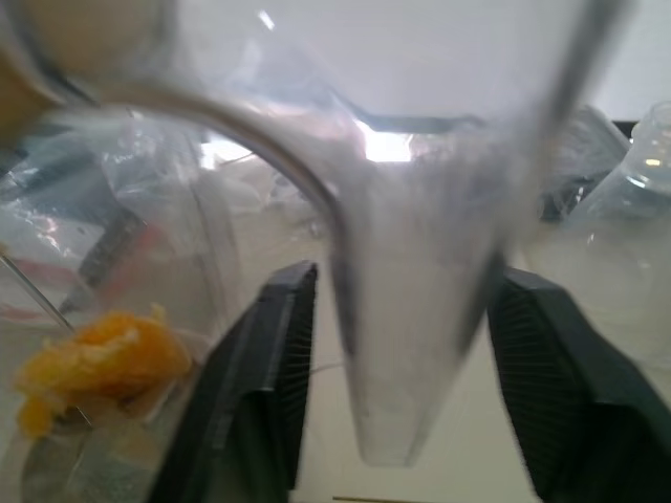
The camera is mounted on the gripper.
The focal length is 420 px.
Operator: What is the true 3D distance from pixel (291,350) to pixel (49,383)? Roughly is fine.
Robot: 5 in
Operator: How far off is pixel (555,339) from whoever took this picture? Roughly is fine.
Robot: 3 in
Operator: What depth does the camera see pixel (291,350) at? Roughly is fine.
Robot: 3 in
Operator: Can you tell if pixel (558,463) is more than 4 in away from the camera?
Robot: no
